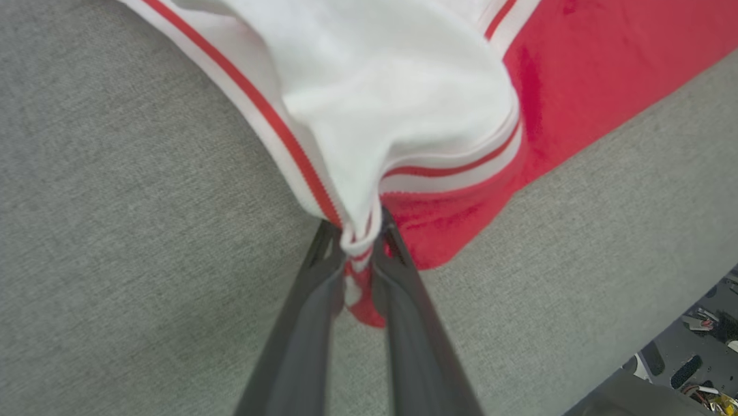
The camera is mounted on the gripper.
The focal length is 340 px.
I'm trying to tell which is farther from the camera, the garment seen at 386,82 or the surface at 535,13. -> The surface at 535,13.
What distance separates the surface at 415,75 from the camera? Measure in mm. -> Around 111 millimeters.
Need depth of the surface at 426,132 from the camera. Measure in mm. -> Around 107 millimeters.
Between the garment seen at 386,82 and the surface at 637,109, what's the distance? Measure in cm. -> Around 13.0 centimeters.
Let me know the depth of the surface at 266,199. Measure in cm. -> Around 12.6 centimeters.
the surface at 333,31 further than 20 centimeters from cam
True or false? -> False.
